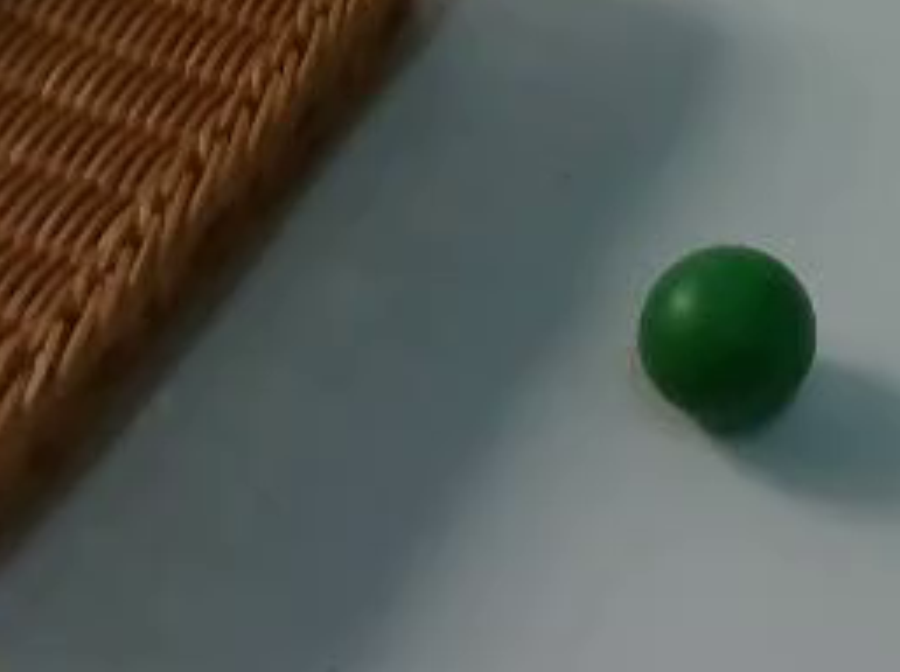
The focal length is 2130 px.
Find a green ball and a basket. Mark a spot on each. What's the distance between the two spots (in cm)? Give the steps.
Green ball: at (726, 327), depth: about 51.6 cm
Basket: at (5, 1), depth: about 63.1 cm
Difference across the image: about 23.1 cm
Depth difference = 63.1 - 51.6 = 11.5 cm
Total distance = sqrt(difference across the image^2 + depth difference^2) = sqrt(23.1^2 + 11.5^2) = 25.8 cm
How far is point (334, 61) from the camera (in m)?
0.57
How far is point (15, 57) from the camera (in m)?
0.61
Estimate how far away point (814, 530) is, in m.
0.52
